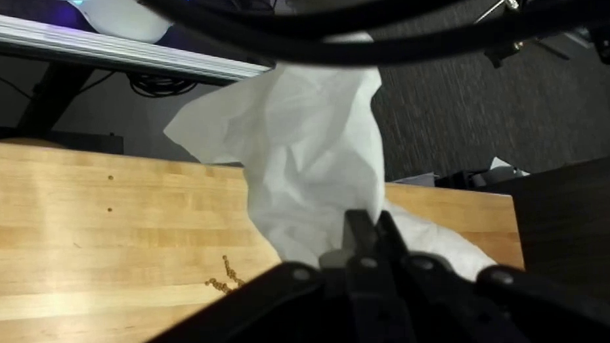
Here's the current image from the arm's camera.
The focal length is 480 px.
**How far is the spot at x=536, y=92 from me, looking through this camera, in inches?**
178

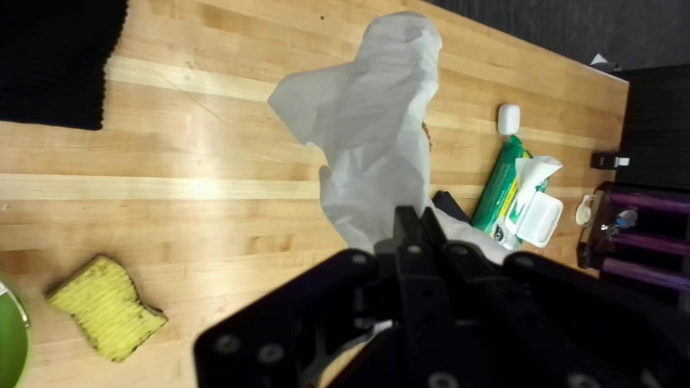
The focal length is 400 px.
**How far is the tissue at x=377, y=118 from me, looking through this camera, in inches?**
7

